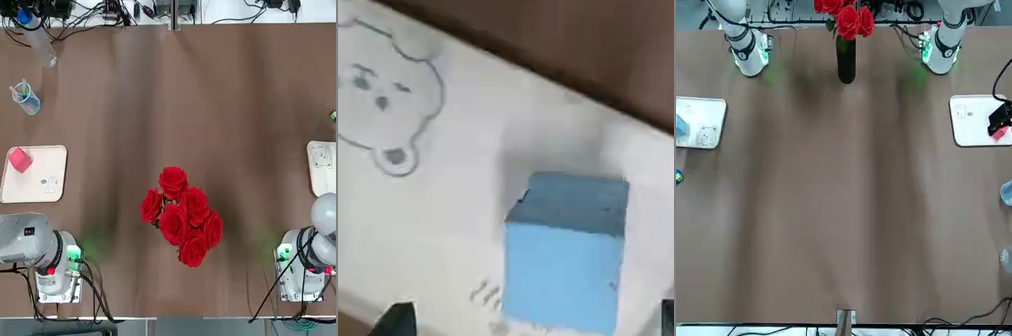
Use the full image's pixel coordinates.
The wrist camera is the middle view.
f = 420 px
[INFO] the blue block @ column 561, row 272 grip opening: 5.9 centimetres
